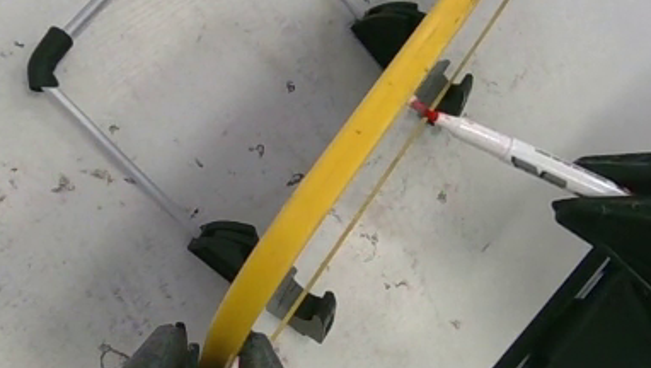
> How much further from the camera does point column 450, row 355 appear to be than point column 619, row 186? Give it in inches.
~4.0 inches
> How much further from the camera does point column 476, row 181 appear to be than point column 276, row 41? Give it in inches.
~2.8 inches
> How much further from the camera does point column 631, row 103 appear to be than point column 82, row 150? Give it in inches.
~9.5 inches
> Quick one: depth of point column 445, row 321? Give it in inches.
~15.9 inches
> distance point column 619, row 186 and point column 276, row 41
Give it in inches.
~6.5 inches
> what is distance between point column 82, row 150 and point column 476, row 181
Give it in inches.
~9.0 inches
